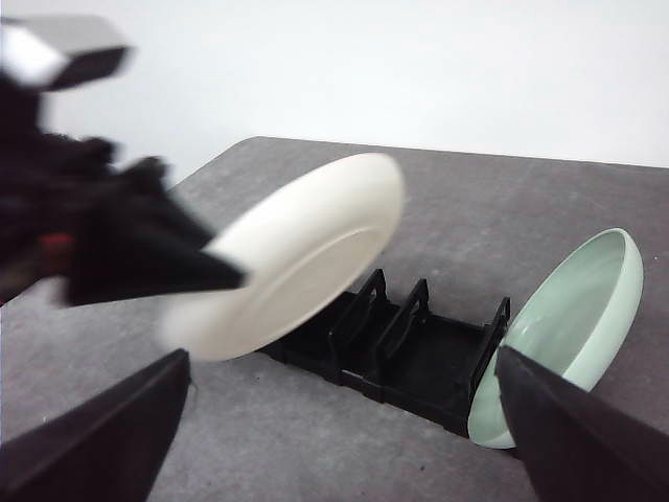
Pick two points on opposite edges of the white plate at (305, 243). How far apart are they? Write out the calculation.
Actual span ≈ 19.6 cm
Opposite edges: (167, 347), (401, 172)
Apparent span = √((401 − 167)² + (347 − 172)²) = 292 px
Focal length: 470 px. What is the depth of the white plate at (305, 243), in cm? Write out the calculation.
Distance = focal length × actual span / apparent span = 470 × 19.6 / 292 = 31.5 cm
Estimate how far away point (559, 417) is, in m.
0.09
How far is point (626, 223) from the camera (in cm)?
58.7
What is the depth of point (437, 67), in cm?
75.6
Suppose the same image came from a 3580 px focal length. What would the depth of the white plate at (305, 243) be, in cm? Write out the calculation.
Distance = focal length × actual span / apparent span = 3580 × 19.6 / 292 = 240.3 cm
